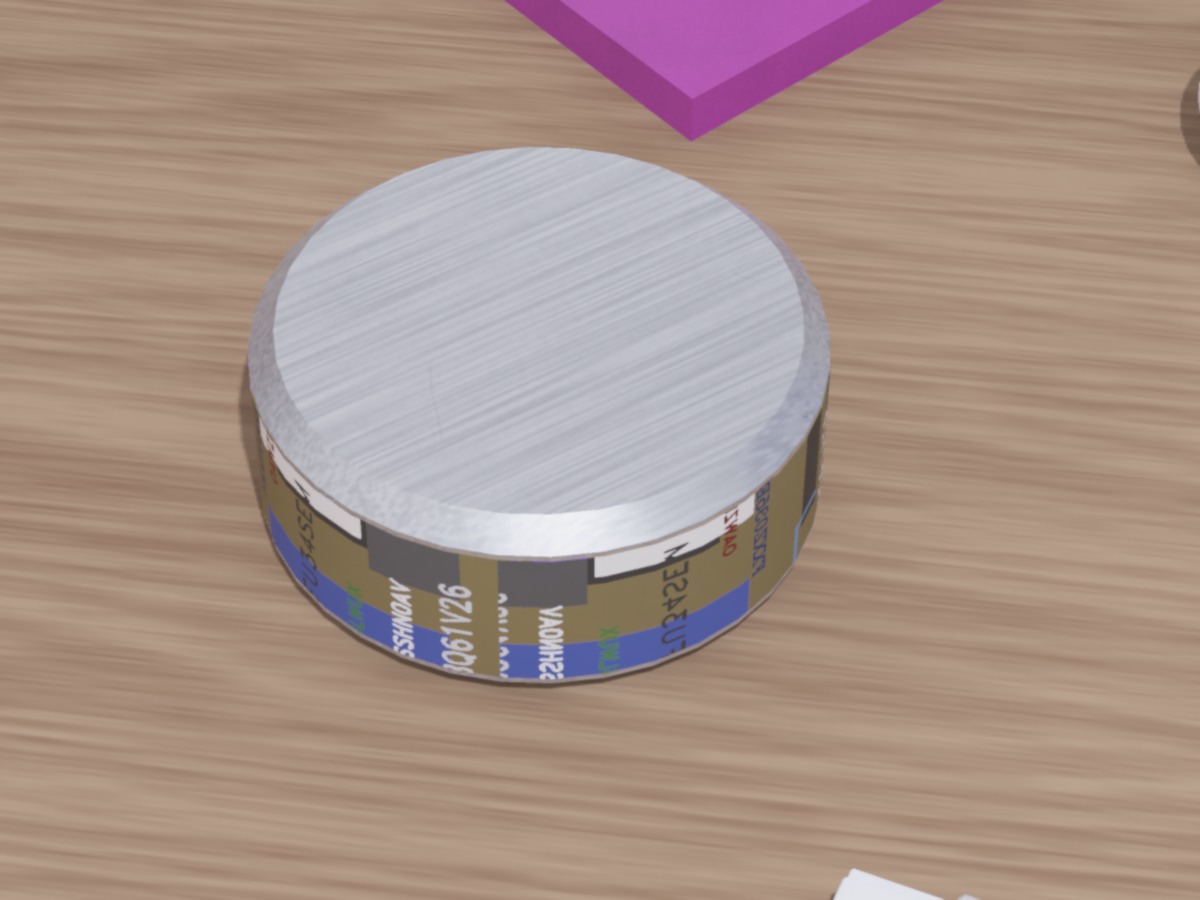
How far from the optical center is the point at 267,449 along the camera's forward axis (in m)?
0.460

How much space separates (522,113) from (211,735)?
14.3 centimetres

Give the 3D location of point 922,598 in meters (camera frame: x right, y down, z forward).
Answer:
(0.048, 0.022, 0.475)

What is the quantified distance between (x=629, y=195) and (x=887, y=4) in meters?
0.099

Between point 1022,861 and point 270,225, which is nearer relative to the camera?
point 1022,861

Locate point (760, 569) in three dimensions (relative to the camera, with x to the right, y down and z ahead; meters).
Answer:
(0.023, 0.017, 0.463)

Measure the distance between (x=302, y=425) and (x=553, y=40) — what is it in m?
0.138

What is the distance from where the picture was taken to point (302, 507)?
0.456 m

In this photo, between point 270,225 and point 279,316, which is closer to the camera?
point 279,316

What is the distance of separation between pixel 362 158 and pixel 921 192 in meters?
0.095

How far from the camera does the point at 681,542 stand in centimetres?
44.4

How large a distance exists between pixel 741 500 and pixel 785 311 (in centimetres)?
3.5

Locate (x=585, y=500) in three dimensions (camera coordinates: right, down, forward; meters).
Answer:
(-0.002, 0.007, 0.441)

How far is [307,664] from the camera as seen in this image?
1.528 feet

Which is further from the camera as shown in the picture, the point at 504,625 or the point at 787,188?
the point at 787,188

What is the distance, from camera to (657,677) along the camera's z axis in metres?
0.464

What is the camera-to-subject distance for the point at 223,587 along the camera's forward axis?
0.476m

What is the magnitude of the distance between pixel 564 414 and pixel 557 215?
42 mm

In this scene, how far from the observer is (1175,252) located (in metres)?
0.528

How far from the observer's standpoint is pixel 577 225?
1.574 feet

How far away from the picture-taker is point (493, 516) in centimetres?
43.9
